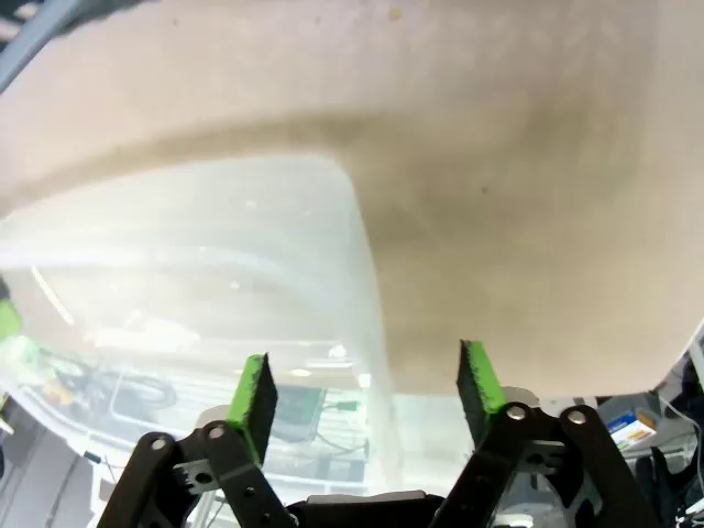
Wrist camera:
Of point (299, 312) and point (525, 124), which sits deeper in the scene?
Point (299, 312).
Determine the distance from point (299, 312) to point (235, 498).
About 173 mm.
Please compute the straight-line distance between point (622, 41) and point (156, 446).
About 215 mm.
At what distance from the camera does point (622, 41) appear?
About 114 mm.
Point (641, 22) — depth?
About 106 mm.
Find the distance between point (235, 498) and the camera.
About 77 mm.
